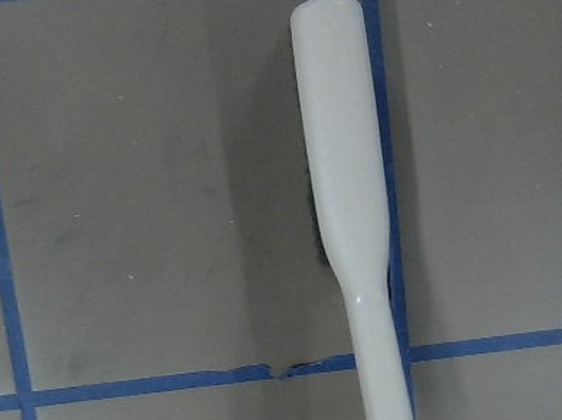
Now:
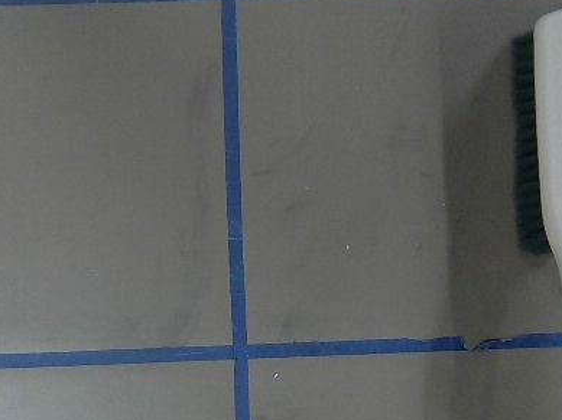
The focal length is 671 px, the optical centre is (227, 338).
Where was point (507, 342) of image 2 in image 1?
[317, 366]
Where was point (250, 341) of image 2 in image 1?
[36, 387]
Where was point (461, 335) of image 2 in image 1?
[266, 362]
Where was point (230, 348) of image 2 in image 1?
[14, 397]
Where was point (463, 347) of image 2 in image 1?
[269, 375]
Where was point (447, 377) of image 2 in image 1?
[254, 408]
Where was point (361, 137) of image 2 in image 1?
[132, 154]
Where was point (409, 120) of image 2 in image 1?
[184, 130]
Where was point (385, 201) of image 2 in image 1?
[166, 223]
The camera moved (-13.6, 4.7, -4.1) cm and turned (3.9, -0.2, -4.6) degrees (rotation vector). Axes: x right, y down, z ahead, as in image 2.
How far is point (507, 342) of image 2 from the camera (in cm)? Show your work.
Match in image 1: (317, 366)
Lens distortion: small
Without the rotation = (317, 366) rotated by (-3.9, 0.2, 4.6) degrees = (315, 419)
Shift in x = 315 - 507 = -192 px
Pixels from centre = 315 - 227 = 88 px
Depth = (focal length * move right - pixels from centre * move ahead) / shift = (671 * (-13.6) - 88 * (-4.1)) / (-192) = (-9125.6 - (-360.8)) / (-192) = -8764.8 / (-192) = 45.6 cm
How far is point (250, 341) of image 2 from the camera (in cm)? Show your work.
Match in image 1: (36, 387)
Lens distortion: small
Without the rotation = (36, 387) rotated by (-3.9, 0.2, 4.6) degrees = (32, 418)
Shift in x = 32 - 250 = -218 px
Pixels from centre = 32 - 227 = -195 px
Depth = (focal length * move right - pixels from centre * move ahead) / shift = (671 * (-13.6) - (-195) * (-4.1)) / (-218) = (-9125.6 - 799.5) / (-218) = -9925.1 / (-218) = 45.5 cm
